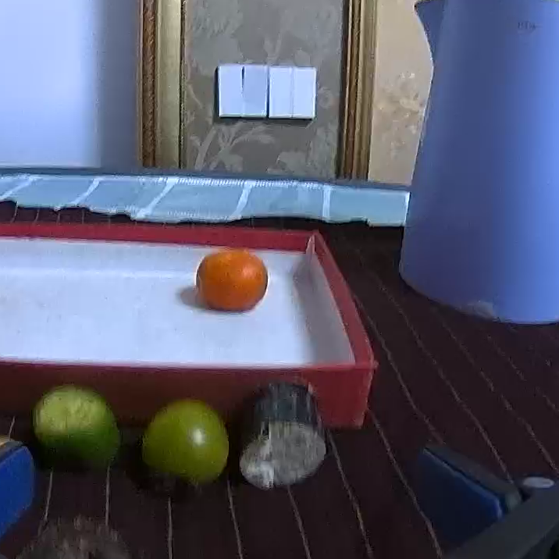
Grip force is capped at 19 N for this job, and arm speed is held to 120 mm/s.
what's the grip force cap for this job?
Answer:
The grip force cap is 19 N.
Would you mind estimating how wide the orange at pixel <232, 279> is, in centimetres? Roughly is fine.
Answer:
Roughly 4 centimetres.
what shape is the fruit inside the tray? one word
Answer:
Round
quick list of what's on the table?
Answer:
red-edged tray, orange fruit, two green fruits, dark cylindrical piece, blue jug, light blue cloth
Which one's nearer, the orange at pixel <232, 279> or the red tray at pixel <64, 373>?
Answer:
The red tray.
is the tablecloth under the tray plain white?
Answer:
no, it's dark with thin stripes
